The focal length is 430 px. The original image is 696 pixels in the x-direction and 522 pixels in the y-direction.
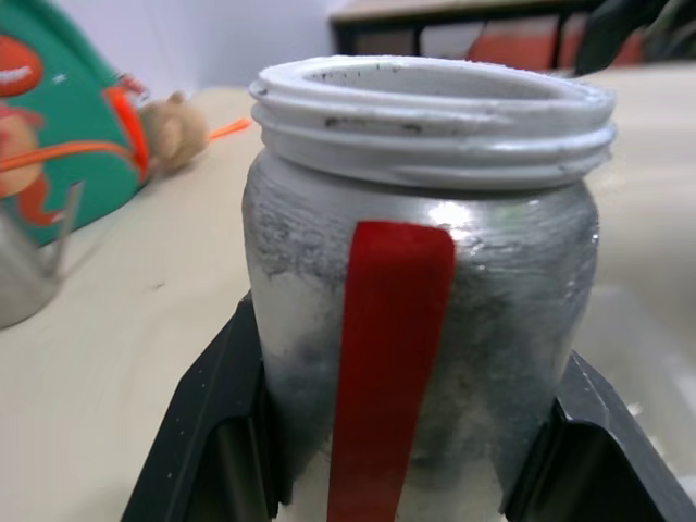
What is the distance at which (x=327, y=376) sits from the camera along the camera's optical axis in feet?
0.181

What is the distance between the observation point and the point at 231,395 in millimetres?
61

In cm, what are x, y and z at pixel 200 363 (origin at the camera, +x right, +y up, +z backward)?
(-2.3, -1.6, -6.7)

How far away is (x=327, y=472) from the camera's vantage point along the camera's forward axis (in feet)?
0.200

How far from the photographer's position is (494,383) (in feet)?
0.177

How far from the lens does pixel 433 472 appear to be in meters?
0.058

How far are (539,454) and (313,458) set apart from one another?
3.3 centimetres

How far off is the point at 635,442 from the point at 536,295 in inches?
1.01

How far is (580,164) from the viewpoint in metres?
0.055

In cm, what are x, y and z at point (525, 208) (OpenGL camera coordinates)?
(2.3, 0.7, -5.5)

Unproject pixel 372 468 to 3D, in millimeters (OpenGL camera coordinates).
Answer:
(3, -28, -59)

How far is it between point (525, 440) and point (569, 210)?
0.033 meters

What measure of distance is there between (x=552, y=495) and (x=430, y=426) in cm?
2.6

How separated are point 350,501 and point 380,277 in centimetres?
3.4

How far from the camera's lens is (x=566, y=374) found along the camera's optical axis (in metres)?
0.066

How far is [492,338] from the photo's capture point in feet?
0.174

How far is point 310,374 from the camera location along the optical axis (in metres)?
0.056

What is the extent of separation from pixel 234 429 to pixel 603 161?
0.062m
